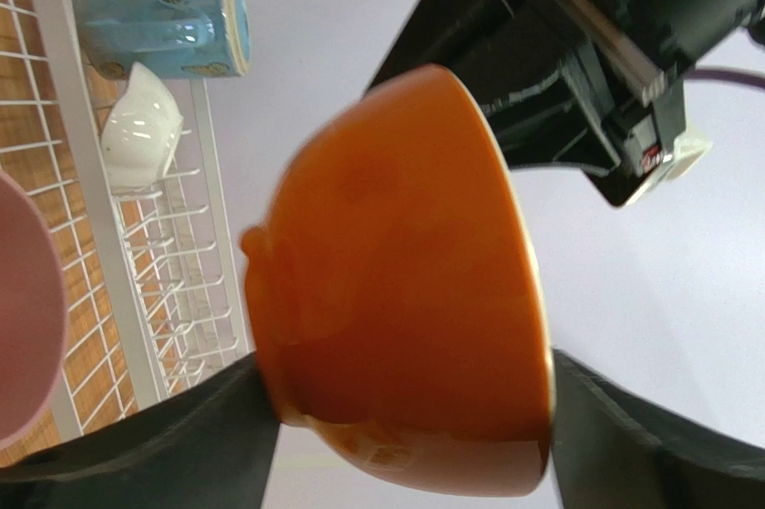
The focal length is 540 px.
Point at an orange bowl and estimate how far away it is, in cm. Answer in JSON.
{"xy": [392, 292], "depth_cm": 10.2}
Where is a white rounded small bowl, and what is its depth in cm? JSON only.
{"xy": [142, 130], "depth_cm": 37.1}
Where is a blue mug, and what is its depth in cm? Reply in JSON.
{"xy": [178, 35], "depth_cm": 37.5}
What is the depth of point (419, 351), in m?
0.10
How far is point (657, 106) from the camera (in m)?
0.18
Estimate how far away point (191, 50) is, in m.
0.41
